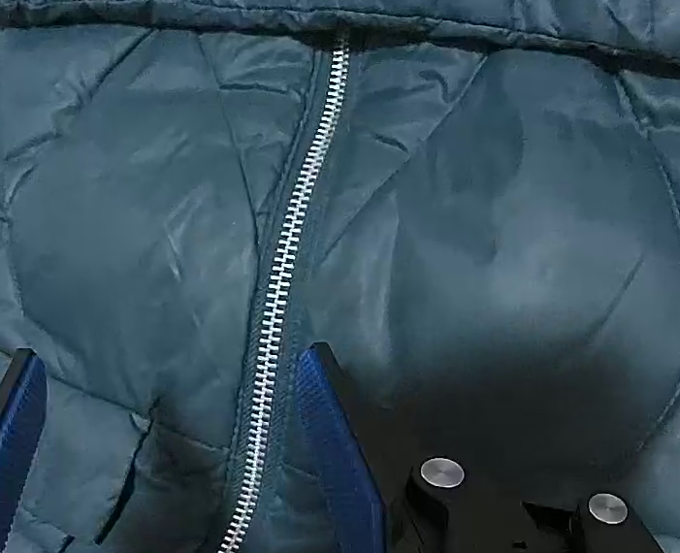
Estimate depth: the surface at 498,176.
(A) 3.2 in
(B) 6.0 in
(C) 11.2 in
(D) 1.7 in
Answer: B
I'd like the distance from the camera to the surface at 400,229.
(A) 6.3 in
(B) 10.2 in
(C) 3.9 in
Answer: A
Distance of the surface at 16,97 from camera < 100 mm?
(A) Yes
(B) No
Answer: B
